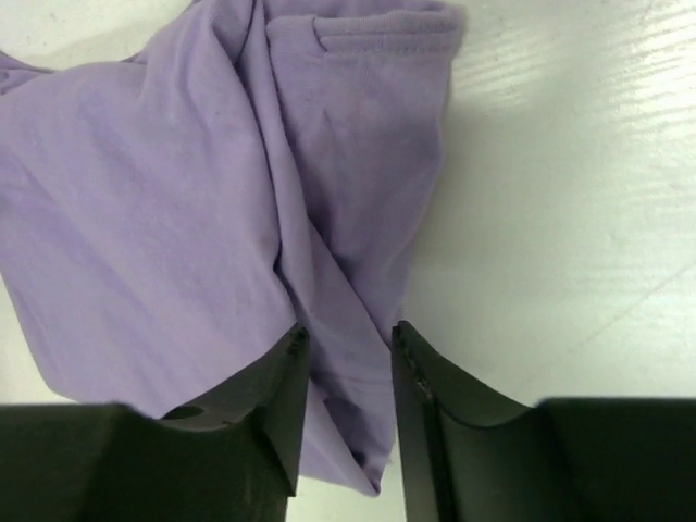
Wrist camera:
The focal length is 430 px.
**Question:** Give the depth of the purple shirt near <164, 218> relative to the camera.
**Answer:** 6.8 inches

**Question:** I want to know how far the spot at pixel <109, 368> is from the camera.
**Answer:** 10.5 inches

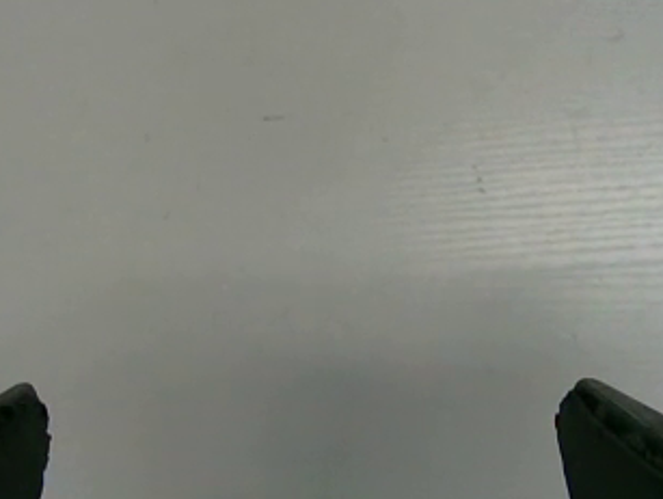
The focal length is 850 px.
**Question:** Give the depth of the spot at pixel <400, 14> relative to the camera.
**Answer:** 14.7 inches

**Question:** I want to know how far the spot at pixel <577, 139> is from the camera.
**Answer:** 14.0 inches

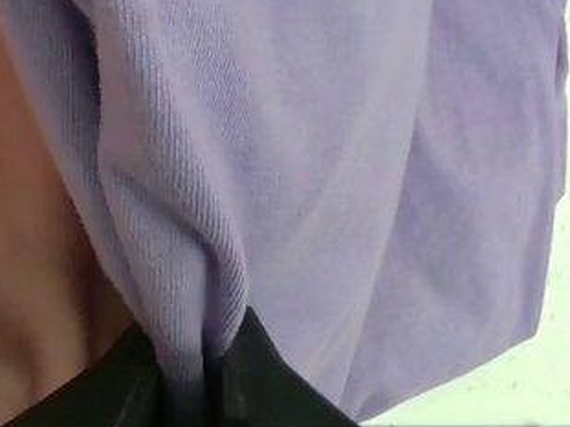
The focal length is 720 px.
**Question:** Give the depth of the purple shirt near <332, 66> relative to the camera.
**Answer:** 5.4 inches

**Question:** I want to know how far the spot at pixel <283, 63> is from the camera.
**Answer:** 4.9 inches

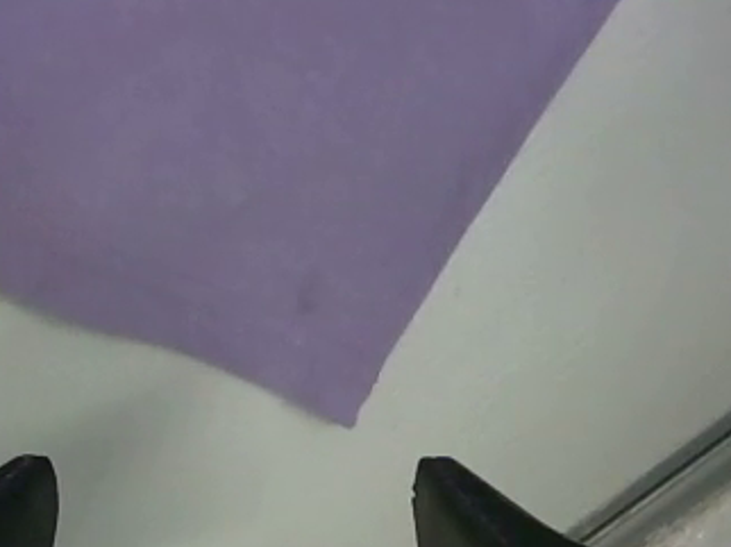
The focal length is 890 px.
**Question:** Give the depth of the spot at pixel <507, 359> relative to the camera.
**Answer:** 10.9 inches

**Question:** I want to know how far the white table near <716, 207> is from the camera.
**Answer:** 11.5 inches

